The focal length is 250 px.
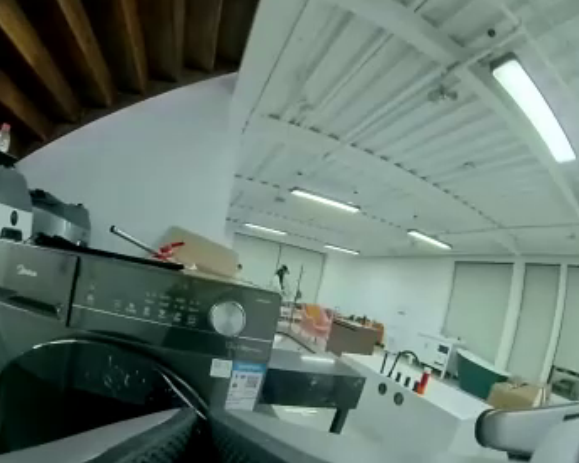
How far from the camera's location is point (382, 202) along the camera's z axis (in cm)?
542.3

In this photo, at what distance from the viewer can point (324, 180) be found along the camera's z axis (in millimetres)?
4996

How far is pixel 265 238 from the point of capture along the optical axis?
7.72 metres

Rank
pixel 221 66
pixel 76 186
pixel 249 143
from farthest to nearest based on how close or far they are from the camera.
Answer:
pixel 249 143 → pixel 221 66 → pixel 76 186

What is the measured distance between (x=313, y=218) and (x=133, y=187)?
543.9 cm

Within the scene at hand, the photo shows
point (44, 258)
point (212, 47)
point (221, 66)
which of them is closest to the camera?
point (44, 258)

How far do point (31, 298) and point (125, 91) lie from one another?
2.14 m

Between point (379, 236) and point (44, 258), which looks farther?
point (379, 236)

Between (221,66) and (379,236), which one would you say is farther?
(379,236)

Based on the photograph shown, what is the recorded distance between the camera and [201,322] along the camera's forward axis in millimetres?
428

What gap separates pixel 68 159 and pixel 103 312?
1.98m

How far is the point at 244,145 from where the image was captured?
4025mm

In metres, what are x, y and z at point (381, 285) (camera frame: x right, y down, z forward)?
(2.714, 1.480, 7.604)

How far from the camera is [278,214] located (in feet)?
22.85

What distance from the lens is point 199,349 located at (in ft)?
1.37

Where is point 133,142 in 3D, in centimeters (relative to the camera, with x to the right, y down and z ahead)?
(-120.2, -79.2, 181.9)

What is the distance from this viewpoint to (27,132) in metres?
1.26

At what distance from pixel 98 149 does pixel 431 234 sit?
22.461 feet

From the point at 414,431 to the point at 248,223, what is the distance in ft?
20.43

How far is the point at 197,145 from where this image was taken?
6.919 feet

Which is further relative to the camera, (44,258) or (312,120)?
(312,120)

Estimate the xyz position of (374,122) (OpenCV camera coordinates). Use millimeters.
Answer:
(1055, -1314, 3186)

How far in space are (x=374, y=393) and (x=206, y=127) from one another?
2.96m
